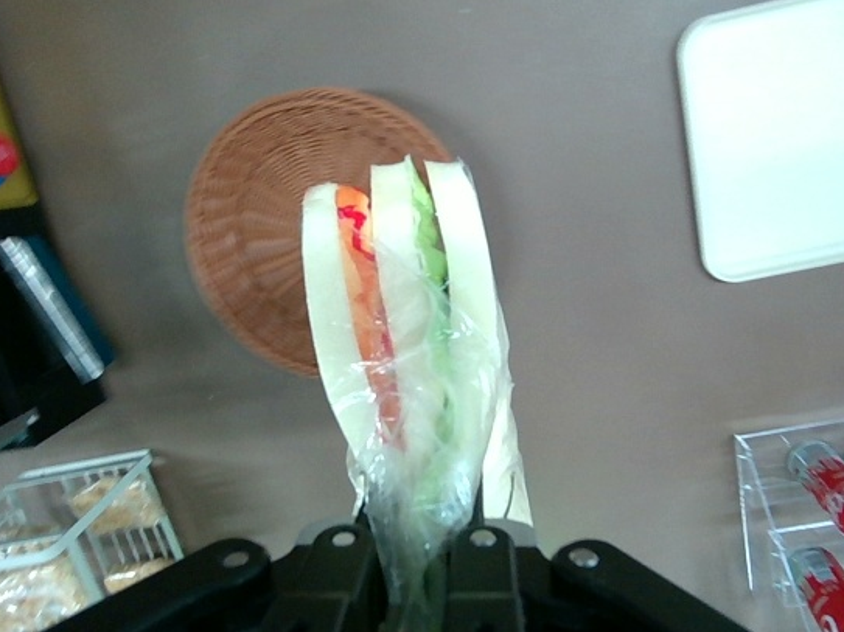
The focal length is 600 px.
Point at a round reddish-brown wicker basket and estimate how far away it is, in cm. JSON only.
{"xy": [294, 142], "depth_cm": 61.3}
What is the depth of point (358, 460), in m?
0.133
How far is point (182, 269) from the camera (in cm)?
67.0
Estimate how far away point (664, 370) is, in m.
0.678
